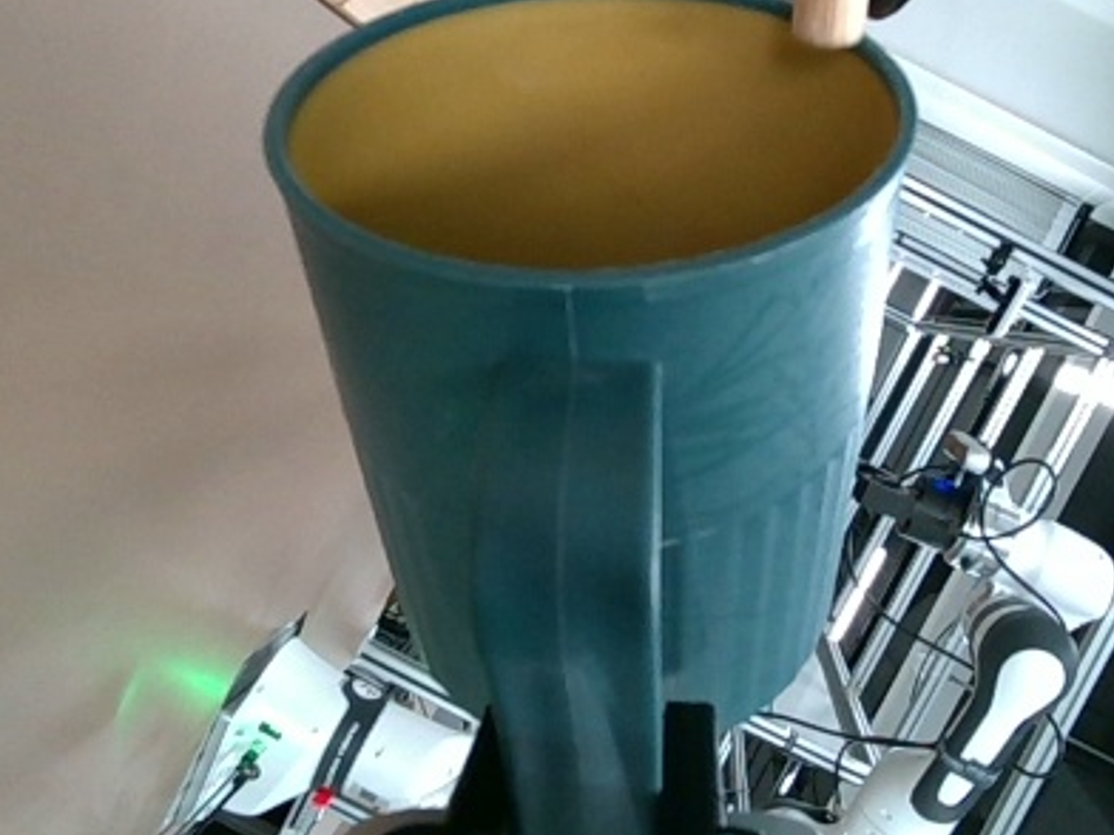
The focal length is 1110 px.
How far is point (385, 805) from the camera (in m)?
1.30
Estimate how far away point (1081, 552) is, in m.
1.20
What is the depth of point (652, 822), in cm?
12.6
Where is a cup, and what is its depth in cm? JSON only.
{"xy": [592, 205], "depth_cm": 17.0}
